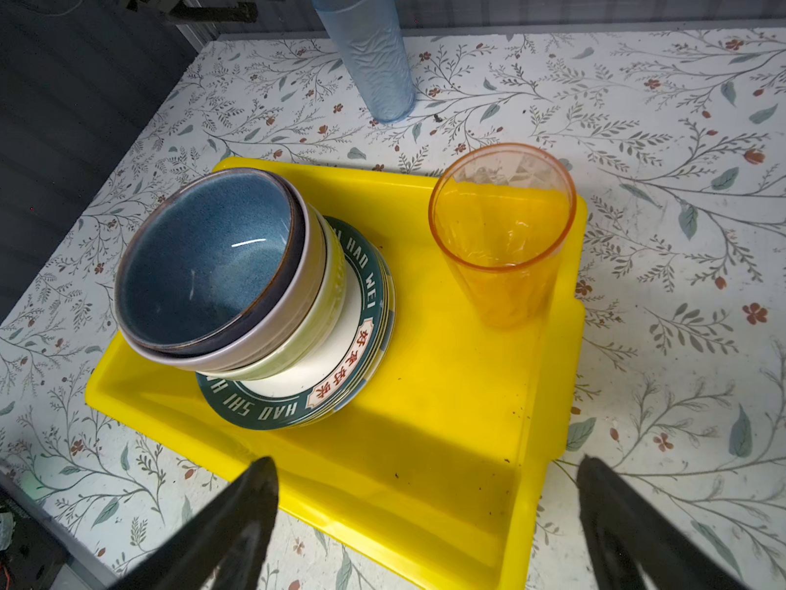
> Should someone behind the camera, looking the same way, grab the blue bowl at (209, 263) with their right or left hand if they want to reach across their body?
A: right B: left
A
> When the gripper slides sideways to push the blue tumbler, which side of the gripper leads, left or right, from the camera's view?
A: left B: right
A
